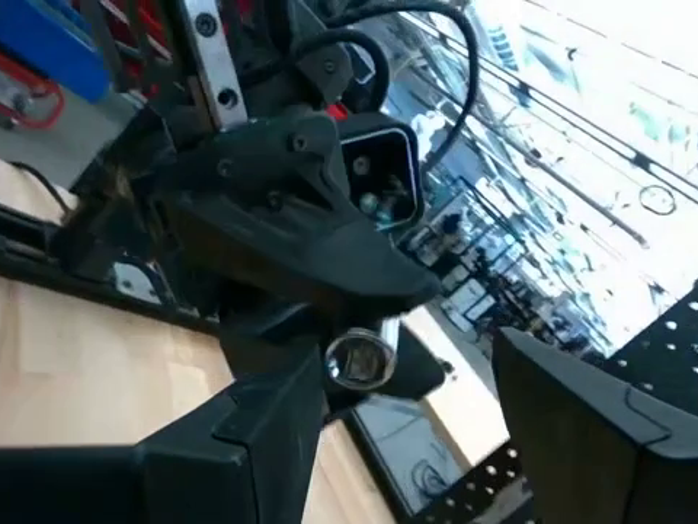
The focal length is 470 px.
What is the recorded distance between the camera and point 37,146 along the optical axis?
2079mm

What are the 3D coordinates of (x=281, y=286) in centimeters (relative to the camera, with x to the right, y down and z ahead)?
(-1.7, 0.6, 11.9)

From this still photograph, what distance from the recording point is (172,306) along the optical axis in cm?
50.4

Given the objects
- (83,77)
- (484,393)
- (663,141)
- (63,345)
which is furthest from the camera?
(663,141)

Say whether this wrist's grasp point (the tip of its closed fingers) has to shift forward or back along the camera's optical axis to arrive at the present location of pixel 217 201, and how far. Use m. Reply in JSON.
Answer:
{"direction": "forward", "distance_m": 0.023}

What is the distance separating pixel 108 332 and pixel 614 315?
3.87 meters

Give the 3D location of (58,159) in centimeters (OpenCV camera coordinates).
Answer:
(-130.2, -46.0, 212.7)

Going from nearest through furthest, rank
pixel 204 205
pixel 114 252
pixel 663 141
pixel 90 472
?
1. pixel 90 472
2. pixel 204 205
3. pixel 114 252
4. pixel 663 141

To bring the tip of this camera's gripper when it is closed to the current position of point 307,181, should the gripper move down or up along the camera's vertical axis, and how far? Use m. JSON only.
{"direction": "up", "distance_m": 0.043}

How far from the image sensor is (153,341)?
468mm

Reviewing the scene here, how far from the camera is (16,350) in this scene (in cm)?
34.6

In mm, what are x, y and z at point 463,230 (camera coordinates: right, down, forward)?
(1005, -273, 4100)

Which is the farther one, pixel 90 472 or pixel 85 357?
pixel 85 357

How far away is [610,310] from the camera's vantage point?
140.02 inches

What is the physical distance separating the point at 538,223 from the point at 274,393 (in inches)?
162.24

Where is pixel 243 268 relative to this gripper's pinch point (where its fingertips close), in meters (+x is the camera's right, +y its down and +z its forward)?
(-0.041, -0.017, 0.017)

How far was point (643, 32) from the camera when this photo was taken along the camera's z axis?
11.383 ft

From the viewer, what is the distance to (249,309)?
153 millimetres

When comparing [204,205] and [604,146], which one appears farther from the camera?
[604,146]

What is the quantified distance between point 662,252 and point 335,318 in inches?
159.53

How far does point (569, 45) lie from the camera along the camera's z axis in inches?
152.77

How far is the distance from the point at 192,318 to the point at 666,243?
3848mm

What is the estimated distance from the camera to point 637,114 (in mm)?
3614

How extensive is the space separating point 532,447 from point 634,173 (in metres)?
4.16

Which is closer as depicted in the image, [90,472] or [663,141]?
[90,472]

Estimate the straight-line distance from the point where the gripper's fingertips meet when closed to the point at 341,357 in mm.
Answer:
16

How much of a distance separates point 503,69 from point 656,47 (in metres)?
1.22
